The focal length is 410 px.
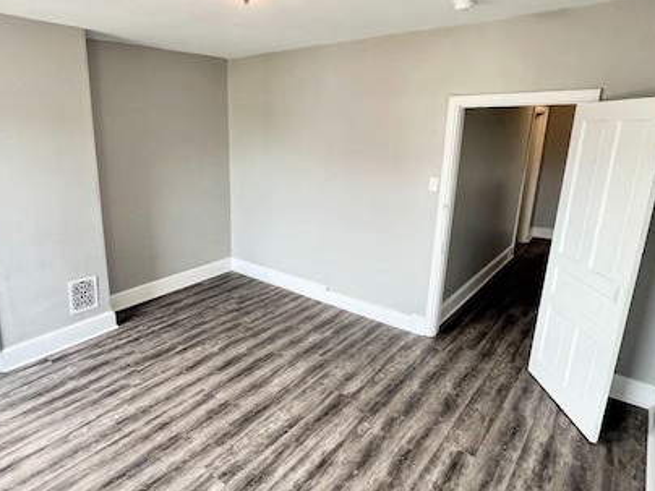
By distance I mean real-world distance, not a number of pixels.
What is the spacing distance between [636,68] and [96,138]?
3944 millimetres

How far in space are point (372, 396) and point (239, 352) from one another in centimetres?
111

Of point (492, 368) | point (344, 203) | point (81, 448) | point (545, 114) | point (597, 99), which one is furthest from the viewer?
point (545, 114)

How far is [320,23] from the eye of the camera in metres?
2.99

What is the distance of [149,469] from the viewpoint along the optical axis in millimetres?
2132

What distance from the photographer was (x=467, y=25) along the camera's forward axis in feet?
10.4

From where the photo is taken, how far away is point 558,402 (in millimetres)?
3053

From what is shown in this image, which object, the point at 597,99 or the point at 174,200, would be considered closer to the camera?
the point at 597,99

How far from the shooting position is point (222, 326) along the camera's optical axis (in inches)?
147

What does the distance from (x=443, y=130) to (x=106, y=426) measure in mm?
3240

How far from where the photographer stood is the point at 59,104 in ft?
9.03

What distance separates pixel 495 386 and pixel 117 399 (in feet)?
8.80

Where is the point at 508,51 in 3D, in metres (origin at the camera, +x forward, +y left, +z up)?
(3.07, -1.21, 1.37)

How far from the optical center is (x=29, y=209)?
273 cm

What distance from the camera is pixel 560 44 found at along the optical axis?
289 cm

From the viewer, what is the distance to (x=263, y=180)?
4.61 m

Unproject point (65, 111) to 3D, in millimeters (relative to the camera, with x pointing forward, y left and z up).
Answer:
(2805, 2038, 1046)

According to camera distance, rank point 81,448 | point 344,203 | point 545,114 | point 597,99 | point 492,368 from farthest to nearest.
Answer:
point 545,114 → point 344,203 → point 492,368 → point 597,99 → point 81,448

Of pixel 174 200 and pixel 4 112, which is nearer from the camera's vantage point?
pixel 4 112

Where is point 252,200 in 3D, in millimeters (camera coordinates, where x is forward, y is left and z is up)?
(4771, 951, 554)

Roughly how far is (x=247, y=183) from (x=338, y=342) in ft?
7.25

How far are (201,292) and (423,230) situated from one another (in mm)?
2458

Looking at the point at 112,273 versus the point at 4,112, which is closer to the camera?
the point at 4,112
